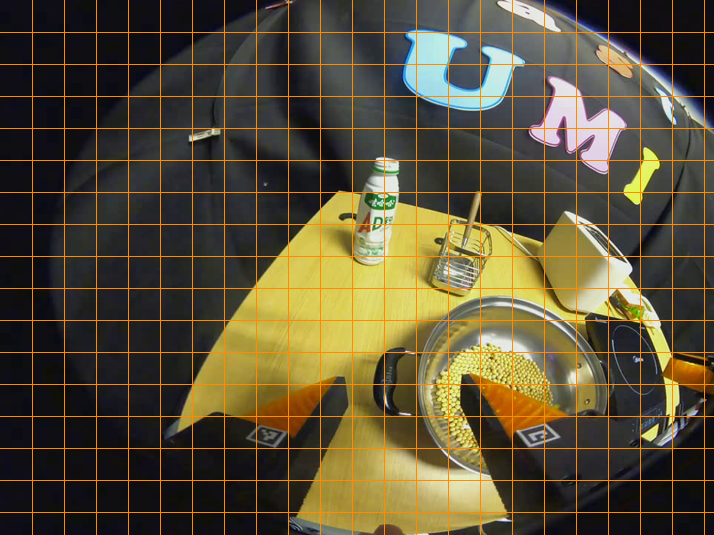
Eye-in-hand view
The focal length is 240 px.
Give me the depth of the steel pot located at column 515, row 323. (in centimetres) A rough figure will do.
Close to 27 cm.
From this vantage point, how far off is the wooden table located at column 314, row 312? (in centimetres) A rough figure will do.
Depth: 32 cm.
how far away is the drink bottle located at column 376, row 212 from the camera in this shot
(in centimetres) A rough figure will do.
Somewhere near 35 cm.
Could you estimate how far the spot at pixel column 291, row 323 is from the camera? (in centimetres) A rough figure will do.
I'd say 30 cm.
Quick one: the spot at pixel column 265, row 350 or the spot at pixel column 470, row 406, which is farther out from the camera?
Farther: the spot at pixel column 265, row 350
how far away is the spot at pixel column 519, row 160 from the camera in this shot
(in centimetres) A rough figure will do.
Estimated at 49 cm.
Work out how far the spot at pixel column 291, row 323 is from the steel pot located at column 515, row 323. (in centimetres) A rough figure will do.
I'd say 31 cm.
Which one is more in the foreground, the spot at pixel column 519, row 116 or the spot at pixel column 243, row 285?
It's the spot at pixel column 519, row 116.
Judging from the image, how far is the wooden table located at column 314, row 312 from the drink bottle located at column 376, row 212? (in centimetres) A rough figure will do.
About 19 cm, straight-line.
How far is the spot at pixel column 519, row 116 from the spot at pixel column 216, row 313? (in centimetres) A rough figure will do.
About 111 cm apart.
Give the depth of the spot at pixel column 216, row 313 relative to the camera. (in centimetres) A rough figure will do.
I'd say 66 cm.
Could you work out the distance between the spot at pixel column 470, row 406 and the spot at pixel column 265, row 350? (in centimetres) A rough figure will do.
Roughly 24 cm.
